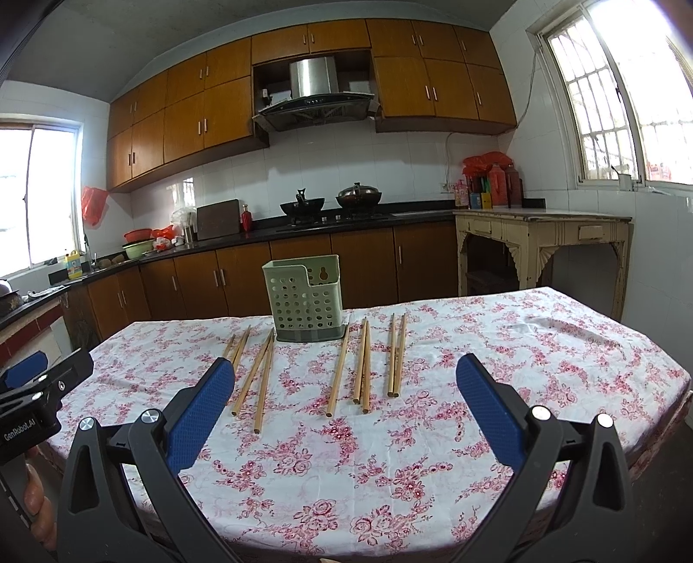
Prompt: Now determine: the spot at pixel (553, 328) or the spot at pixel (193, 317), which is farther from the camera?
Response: The spot at pixel (193, 317)

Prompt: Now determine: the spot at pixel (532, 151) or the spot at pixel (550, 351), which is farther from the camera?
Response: The spot at pixel (532, 151)

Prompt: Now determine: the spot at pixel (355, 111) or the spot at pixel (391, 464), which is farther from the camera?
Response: The spot at pixel (355, 111)

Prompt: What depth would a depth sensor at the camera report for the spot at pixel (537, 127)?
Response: 1.30m

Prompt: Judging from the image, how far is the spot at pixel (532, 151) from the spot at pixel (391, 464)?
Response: 2.15m

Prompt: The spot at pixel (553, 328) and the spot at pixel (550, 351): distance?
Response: 0.08m

